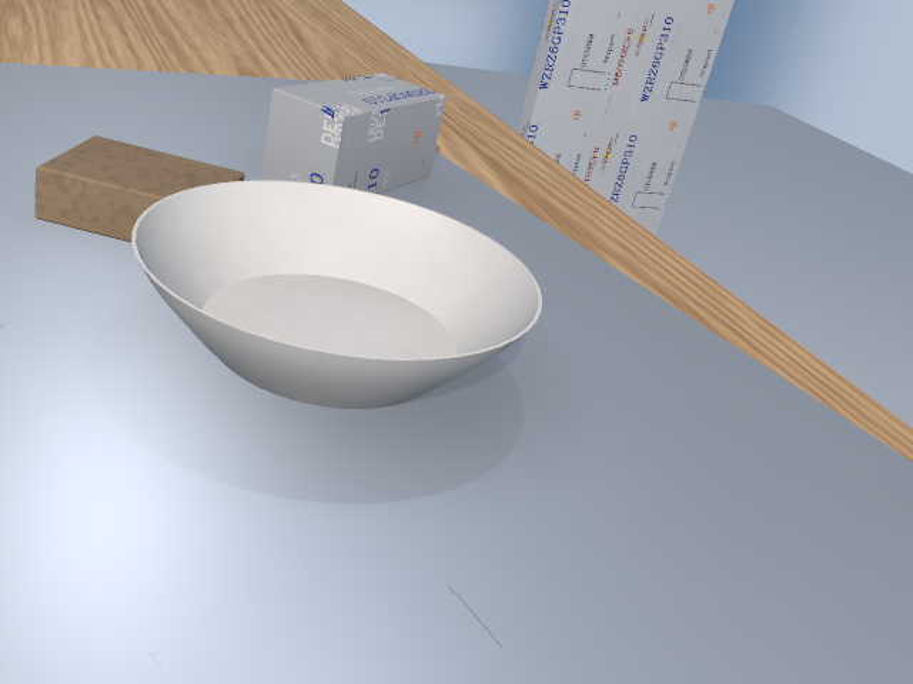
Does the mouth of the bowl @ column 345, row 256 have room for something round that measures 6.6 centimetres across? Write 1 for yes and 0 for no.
1
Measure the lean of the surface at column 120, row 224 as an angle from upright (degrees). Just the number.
0
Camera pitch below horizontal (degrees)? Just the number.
27
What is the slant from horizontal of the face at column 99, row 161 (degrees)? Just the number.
0
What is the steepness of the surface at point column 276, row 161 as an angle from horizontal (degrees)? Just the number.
90
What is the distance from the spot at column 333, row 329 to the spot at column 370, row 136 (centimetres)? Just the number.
13.4
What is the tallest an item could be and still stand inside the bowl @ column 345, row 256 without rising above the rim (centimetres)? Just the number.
2.5
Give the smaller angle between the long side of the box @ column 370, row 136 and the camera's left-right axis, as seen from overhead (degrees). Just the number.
60
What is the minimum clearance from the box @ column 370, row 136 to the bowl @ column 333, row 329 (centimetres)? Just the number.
5.5
